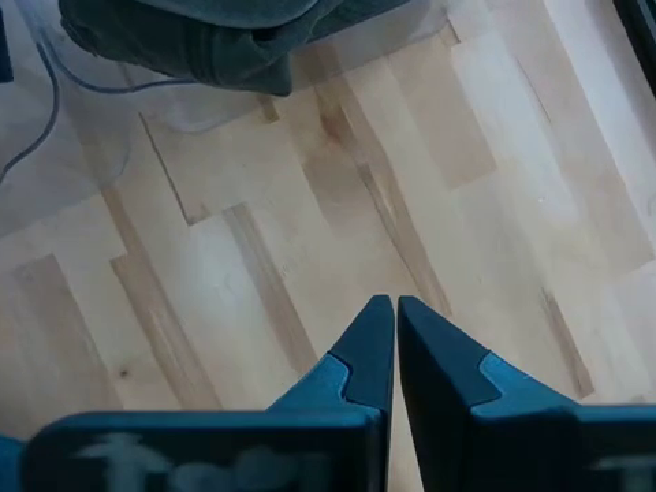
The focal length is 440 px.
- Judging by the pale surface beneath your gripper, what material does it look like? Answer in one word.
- Wood
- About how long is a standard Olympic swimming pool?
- 50 metres
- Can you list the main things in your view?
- Gripper fingers, dark fabric item, clear plastic, cable-like strip, wooden surface
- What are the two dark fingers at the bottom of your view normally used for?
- They are used for gripping and holding objects.
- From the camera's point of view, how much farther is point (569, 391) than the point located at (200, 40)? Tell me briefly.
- Roughly 0.126 meters.
